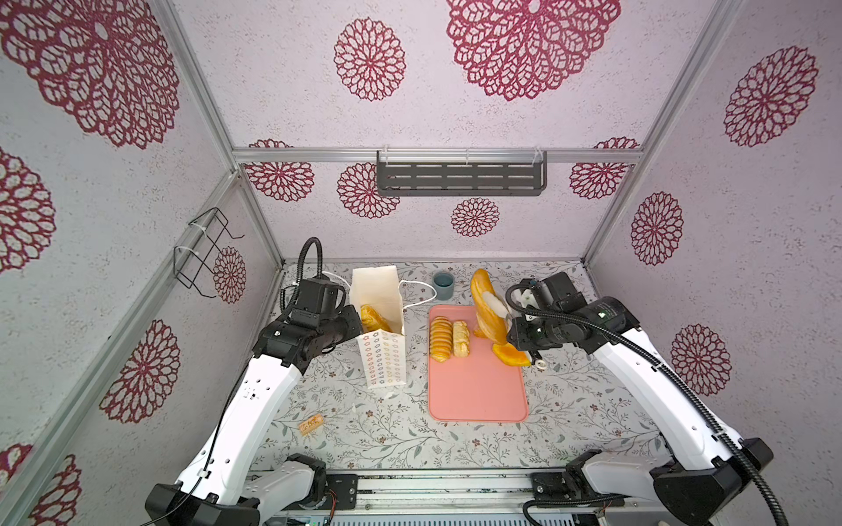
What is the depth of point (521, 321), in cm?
64.8
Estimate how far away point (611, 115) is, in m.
0.887
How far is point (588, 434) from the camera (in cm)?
84.7
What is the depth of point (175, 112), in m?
0.748
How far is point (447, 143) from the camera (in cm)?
93.8
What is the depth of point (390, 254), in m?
1.267
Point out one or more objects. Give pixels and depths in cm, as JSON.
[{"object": "small wooden block", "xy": [316, 421], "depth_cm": 84.6}, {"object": "pink tray mat", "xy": [476, 386], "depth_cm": 89.7}]
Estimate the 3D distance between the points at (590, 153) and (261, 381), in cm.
103.0
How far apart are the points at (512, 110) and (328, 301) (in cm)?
71.5
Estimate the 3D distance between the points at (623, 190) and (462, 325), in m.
0.671
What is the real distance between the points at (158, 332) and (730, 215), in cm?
127.2
